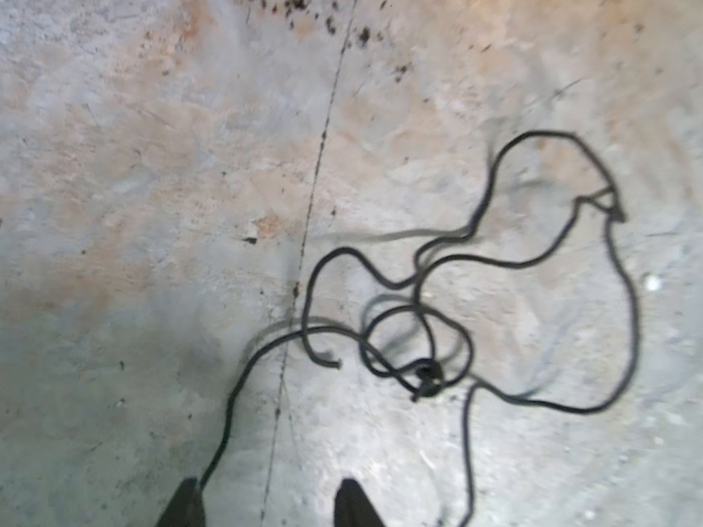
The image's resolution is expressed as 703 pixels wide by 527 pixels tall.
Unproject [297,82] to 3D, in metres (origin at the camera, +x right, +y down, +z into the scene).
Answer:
(-0.017, -0.052, 0.134)

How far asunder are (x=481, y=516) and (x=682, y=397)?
0.08 m

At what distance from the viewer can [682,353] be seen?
0.17 meters

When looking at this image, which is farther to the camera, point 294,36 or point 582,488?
point 582,488

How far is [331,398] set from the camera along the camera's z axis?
0.439ft

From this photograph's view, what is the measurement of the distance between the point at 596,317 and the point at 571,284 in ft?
0.04

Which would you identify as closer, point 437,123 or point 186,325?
point 186,325

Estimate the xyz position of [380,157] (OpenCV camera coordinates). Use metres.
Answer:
(0.008, -0.031, 0.141)

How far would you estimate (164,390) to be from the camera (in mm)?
120

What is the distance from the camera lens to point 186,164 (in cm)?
12.3

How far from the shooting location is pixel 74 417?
0.368 feet

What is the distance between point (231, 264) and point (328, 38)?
72 mm

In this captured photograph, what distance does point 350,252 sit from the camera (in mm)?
137

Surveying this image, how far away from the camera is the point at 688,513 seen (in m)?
0.17

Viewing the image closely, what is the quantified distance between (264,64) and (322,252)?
2.21 inches

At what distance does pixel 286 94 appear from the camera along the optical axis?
133 millimetres

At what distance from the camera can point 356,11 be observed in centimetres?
14.0

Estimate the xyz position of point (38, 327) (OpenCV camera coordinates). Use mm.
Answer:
(-86, 17, 110)

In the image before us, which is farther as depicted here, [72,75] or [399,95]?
[399,95]

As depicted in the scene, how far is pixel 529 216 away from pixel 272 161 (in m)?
0.08
